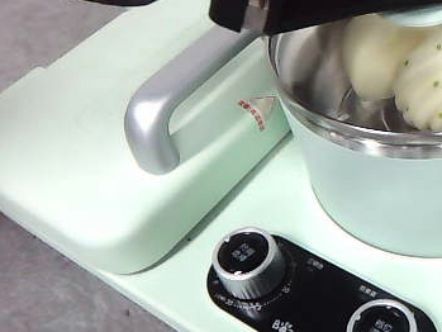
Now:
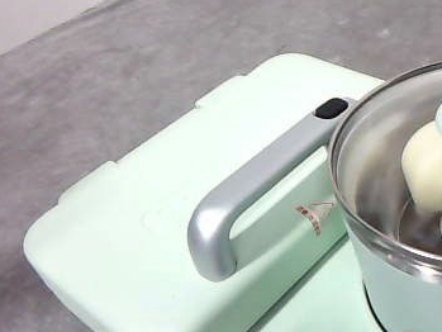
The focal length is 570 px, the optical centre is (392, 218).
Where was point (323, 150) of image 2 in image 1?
[260, 40]
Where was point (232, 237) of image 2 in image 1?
[172, 130]
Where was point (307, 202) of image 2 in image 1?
[248, 96]
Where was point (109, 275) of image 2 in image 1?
[47, 176]
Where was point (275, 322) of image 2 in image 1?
[223, 217]
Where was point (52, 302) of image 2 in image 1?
out of view
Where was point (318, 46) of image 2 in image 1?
out of view
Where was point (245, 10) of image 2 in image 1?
out of view
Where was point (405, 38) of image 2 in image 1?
out of view
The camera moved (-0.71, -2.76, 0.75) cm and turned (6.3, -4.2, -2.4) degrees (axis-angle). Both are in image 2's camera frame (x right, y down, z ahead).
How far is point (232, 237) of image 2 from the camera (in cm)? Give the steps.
Same point in image 1: (172, 130)
Lens distortion: small
Corrected for the turn = (172, 130) rotated by (-6.3, 4.2, 2.4) degrees = (223, 187)
Disparity in y = 187 − 237 = -50 px
Pixels from centre = 187 − 218 = -31 px
Depth = (focal length × move down − pixels from centre × move ahead) ÷ disparity = (570 × (-2.76) − (-31) × 0.75) ÷ (-50) = (-1573.2 − (-23.25)) ÷ (-50) = -1549.95 ÷ (-50) = 31.0 cm
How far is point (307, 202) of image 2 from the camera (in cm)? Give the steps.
Same point in image 1: (248, 96)
Lens distortion: small
Corrected for the turn = (248, 96) rotated by (-6.3, 4.2, 2.4) degrees = (298, 157)
Disparity in y = 157 − 202 = -45 px
Pixels from centre = 157 − 218 = -61 px
Depth = (focal length × move down − pixels from centre × move ahead) ÷ disparity = (570 × (-2.76) − (-61) × 0.75) ÷ (-45) = (-1573.2 − (-45.75)) ÷ (-45) = -1527.45 ÷ (-45) = 33.9 cm
